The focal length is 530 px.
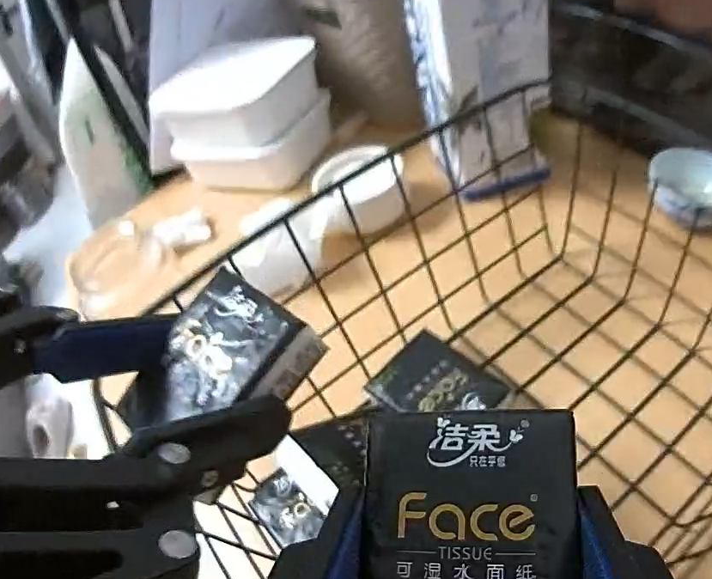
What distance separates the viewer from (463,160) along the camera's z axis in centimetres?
35.5

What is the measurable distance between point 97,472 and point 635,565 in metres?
0.106

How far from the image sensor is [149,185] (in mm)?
551

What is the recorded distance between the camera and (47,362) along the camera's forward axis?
0.141 metres

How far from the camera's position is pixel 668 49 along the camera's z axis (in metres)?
0.299

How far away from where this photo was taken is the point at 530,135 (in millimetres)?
348

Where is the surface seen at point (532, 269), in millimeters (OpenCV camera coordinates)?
(111, -14, 324)

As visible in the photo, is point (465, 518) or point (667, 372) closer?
point (465, 518)

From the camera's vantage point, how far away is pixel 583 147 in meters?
0.397

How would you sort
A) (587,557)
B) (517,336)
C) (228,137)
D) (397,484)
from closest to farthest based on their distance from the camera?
(587,557)
(397,484)
(517,336)
(228,137)

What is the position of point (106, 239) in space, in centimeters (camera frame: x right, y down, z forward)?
(-16.7, -3.7, 32.7)

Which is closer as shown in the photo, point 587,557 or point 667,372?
point 587,557

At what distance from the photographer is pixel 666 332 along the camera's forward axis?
0.264m

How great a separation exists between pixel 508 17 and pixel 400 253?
6.80 inches

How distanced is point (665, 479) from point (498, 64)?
0.857ft

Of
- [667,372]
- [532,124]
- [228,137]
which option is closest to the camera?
[667,372]

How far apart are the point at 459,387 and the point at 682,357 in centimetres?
13.0

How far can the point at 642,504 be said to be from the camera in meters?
0.207

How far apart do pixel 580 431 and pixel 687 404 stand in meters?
0.062

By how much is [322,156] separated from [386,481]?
403 mm

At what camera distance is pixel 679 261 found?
291 mm

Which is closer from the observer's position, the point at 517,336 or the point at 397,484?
the point at 397,484

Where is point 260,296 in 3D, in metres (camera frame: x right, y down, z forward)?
(-0.029, 0.002, 0.161)
